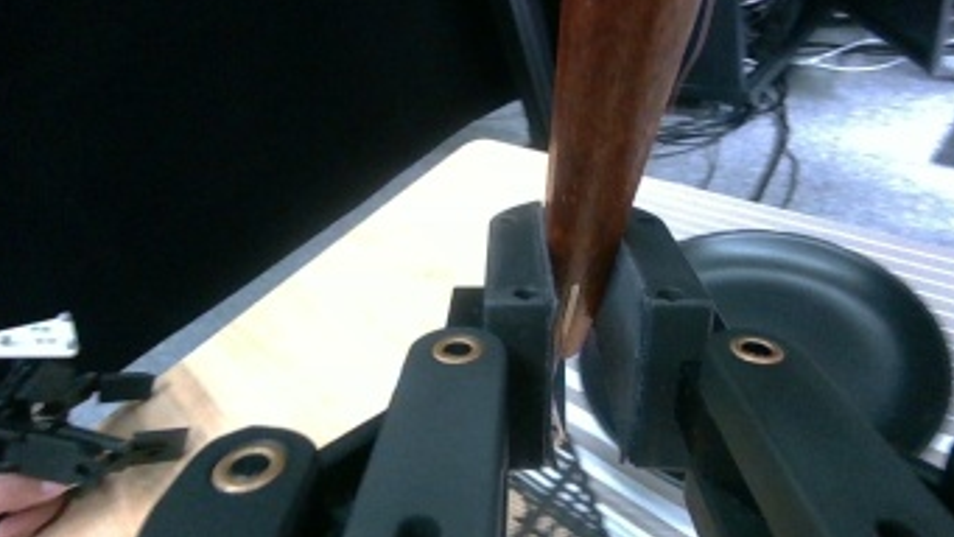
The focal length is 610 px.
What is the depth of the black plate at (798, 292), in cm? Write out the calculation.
True span: about 17.5 cm
Opposite edges: (717, 232), (947, 400)
Span in pixels = sqrt((947 - 717)^2 + (400 - 232)^2) = 285 px
Distance from the camera = focal length * true span / span in pixels = 610 * 17.5 / 285 = 37.5 cm
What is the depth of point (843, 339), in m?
0.374
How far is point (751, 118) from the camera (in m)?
1.674
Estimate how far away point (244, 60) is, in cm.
105.3
